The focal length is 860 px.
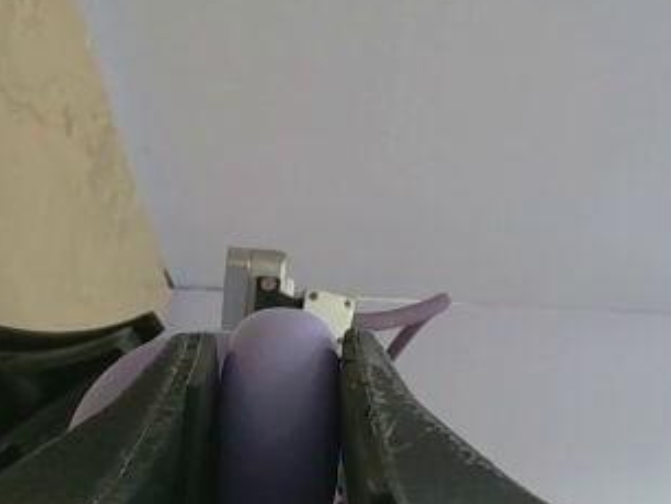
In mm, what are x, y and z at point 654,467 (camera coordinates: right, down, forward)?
(344, 232, 935)

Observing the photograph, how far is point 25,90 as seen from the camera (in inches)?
20.01

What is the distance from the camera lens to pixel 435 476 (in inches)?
3.39

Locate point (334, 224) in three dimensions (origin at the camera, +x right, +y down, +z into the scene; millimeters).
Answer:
(-2, -29, 885)

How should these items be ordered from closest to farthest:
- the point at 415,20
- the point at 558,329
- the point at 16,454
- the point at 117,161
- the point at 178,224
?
the point at 16,454 < the point at 415,20 < the point at 117,161 < the point at 178,224 < the point at 558,329

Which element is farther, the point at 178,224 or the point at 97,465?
the point at 178,224

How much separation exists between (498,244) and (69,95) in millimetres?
493

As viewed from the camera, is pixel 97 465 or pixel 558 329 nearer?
pixel 97 465

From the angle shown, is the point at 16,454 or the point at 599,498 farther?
the point at 599,498

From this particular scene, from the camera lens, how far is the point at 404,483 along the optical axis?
0.274 ft

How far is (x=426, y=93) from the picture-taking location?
0.702 meters

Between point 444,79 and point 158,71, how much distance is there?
0.761ft

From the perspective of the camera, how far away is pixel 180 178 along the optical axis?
2.682 feet

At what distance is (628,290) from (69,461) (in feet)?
3.189

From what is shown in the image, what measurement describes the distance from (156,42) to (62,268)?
0.193 m

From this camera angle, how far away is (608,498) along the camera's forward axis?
3.001ft

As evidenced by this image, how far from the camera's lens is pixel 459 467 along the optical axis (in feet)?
0.290

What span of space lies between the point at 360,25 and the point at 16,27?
258mm

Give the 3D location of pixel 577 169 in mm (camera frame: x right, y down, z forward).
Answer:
(224, -77, 790)

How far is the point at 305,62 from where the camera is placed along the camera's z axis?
2.209 ft

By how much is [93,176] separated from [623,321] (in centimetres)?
66.3

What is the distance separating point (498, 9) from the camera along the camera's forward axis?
0.620 m

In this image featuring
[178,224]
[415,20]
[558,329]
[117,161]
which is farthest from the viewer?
[558,329]
